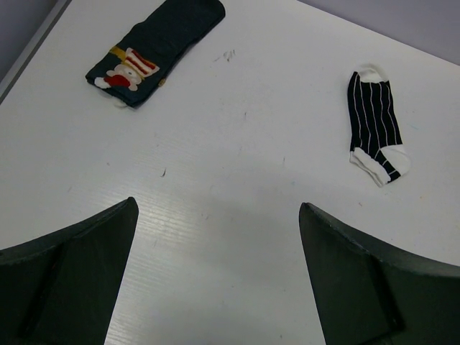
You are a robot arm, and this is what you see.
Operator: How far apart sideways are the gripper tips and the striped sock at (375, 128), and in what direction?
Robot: The lateral offset of the striped sock at (375, 128) from the gripper fingertips is 23.2 centimetres right.
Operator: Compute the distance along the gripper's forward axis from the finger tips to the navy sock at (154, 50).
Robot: The fingertips would draw even with the navy sock at (154, 50) after a forward move of 31.0 centimetres.
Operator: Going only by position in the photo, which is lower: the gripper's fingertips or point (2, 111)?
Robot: The gripper's fingertips are lower in the photo.
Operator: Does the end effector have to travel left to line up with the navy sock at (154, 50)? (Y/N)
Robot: Y
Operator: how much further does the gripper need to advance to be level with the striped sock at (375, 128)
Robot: Along the gripper's pointing direction, the striped sock at (375, 128) lies ahead of the fingertips by 25.6 centimetres.
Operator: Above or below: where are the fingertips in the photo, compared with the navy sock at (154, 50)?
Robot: The fingertips appear below the navy sock at (154, 50) in the photo.
